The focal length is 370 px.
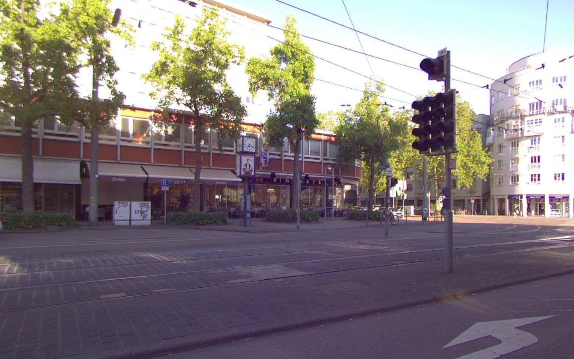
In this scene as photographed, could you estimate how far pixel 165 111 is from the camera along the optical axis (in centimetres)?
2802

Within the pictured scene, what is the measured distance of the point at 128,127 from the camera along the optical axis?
2662cm

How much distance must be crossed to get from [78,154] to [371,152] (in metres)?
23.1

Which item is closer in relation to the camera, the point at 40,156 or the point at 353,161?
the point at 40,156

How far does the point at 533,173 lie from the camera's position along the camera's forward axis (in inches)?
2324

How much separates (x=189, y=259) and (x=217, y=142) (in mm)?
18674

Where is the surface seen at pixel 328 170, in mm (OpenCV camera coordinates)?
(4016, -886, 36443)

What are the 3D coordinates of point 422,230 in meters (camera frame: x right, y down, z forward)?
(7.02, 2.54, 19.03)

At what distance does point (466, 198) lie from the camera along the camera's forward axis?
78690 mm

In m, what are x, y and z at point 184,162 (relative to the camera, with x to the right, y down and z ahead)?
(-7.88, -1.20, 28.69)

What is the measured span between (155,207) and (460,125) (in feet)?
198

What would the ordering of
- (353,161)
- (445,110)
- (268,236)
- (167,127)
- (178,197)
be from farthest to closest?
(353,161)
(167,127)
(178,197)
(268,236)
(445,110)

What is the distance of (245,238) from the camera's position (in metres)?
14.9

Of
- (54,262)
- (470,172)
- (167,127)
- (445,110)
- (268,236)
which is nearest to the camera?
(445,110)

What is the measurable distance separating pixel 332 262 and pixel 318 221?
19280 mm

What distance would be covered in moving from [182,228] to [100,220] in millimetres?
6062

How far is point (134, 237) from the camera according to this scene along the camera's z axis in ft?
52.6

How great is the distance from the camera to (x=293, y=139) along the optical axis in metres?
29.3

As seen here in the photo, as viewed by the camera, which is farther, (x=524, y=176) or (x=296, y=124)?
(x=524, y=176)

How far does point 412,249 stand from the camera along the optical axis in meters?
10.8

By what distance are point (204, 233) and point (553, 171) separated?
60.3 metres

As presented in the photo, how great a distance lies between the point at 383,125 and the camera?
33043 mm

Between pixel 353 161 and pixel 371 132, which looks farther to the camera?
pixel 353 161
